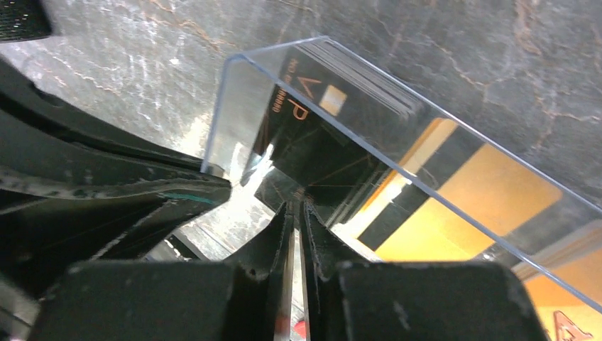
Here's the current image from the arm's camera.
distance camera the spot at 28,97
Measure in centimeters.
8 centimeters
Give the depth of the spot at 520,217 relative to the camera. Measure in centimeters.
13 centimeters
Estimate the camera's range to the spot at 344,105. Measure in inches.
5 inches
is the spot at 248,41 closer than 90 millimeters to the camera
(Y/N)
N
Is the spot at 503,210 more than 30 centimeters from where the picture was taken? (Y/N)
N
